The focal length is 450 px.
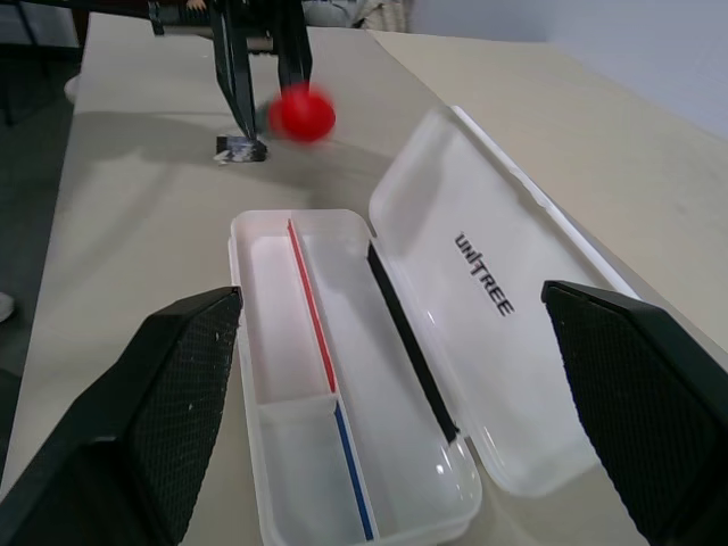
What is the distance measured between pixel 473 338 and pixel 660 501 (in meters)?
0.147

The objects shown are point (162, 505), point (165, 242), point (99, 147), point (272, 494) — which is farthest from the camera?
point (99, 147)

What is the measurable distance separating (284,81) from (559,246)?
166 millimetres

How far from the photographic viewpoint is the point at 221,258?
279 mm

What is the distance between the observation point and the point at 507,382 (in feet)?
0.629

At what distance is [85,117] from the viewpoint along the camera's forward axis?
15.02 inches

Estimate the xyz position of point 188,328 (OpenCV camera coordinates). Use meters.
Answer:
(-0.028, 0.009, 0.074)

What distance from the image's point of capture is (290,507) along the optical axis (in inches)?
6.88

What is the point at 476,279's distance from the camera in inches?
8.56

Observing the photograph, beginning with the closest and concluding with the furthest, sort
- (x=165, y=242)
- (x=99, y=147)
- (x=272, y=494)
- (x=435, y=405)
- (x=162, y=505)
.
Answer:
(x=162, y=505) → (x=272, y=494) → (x=435, y=405) → (x=165, y=242) → (x=99, y=147)

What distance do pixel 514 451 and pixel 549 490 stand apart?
2.1 cm

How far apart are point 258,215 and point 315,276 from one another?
0.057m

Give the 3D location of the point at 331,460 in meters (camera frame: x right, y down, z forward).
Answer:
(-0.011, 0.080, 0.192)

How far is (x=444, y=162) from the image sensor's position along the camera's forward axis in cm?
25.6

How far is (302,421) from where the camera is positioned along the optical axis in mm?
204

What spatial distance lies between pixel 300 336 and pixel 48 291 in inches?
5.43

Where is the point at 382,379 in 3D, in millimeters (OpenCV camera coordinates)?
(13, 54, 229)

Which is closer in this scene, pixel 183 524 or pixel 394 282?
pixel 183 524

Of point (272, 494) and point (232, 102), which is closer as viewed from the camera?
point (272, 494)

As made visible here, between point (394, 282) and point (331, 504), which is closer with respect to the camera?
point (331, 504)

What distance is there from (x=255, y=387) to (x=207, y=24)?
18.9 centimetres

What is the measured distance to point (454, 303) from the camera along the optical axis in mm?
225

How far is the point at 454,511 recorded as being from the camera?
18.3 centimetres
